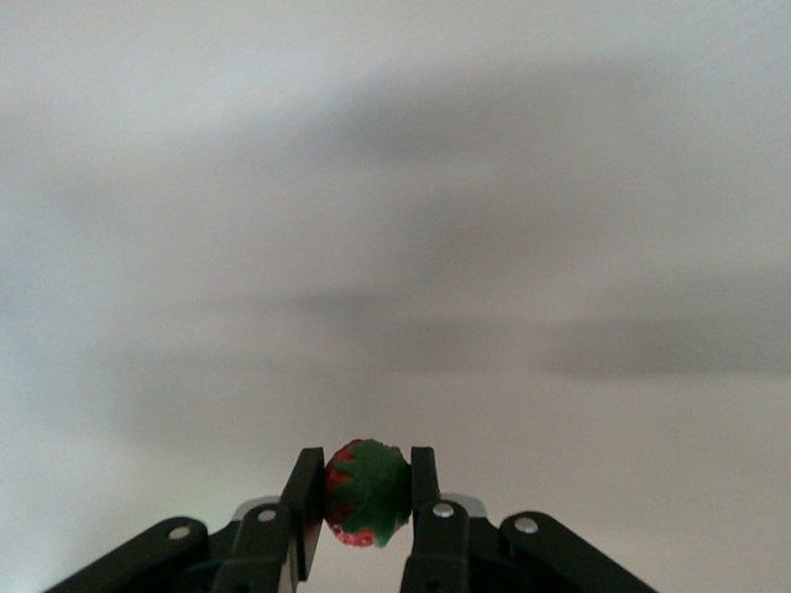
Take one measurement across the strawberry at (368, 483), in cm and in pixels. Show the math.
Physical size ≈ 3.0 cm
Edge pixels: (368, 440), (368, 545)
Size in the image = 545 − 440 = 105 px
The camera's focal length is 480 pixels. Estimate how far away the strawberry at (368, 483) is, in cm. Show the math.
Depth = focal length × physical size ÷ size in the image = 480 × 3.0 ÷ 105 = 13.7 cm
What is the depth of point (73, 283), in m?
0.342
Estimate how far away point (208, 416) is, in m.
0.351
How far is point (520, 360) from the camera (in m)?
0.236
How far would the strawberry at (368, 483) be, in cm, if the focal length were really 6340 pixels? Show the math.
Depth = focal length × physical size ÷ size in the image = 6340 × 3.0 ÷ 105 = 181.1 cm
